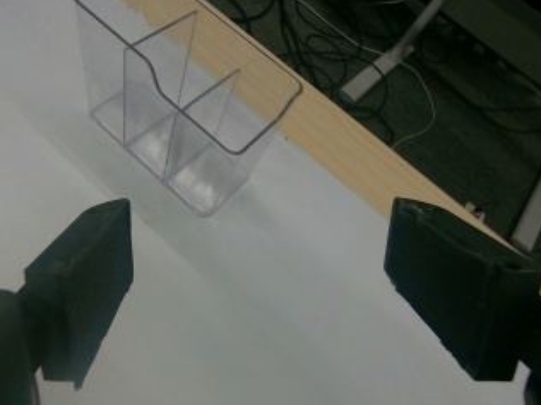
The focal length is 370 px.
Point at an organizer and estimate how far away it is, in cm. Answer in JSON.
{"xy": [158, 111], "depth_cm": 22.4}
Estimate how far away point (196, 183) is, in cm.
25.6
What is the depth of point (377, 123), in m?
1.325
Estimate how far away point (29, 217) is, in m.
0.244
